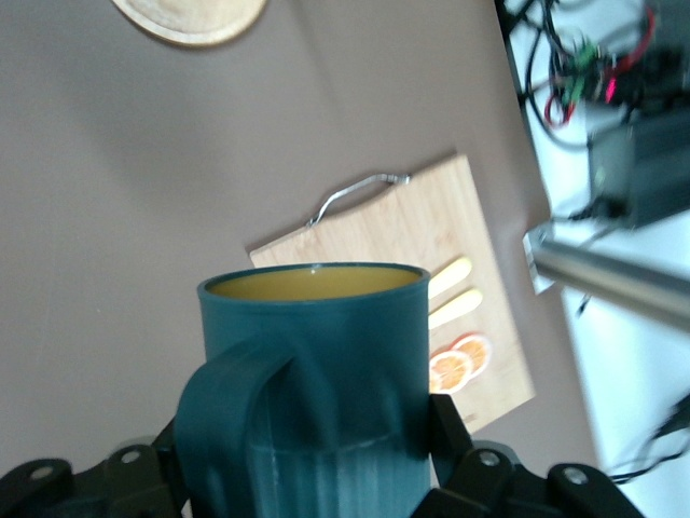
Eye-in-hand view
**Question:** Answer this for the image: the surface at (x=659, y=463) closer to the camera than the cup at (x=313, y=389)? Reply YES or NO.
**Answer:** NO

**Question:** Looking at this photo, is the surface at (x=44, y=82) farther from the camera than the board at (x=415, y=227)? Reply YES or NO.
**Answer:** NO

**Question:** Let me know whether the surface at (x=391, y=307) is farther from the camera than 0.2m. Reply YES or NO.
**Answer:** NO

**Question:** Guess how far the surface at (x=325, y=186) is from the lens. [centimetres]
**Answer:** 40.9cm

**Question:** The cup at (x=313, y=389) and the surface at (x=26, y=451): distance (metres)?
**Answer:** 0.433m

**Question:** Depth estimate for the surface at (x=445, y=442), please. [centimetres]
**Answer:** 12.3cm

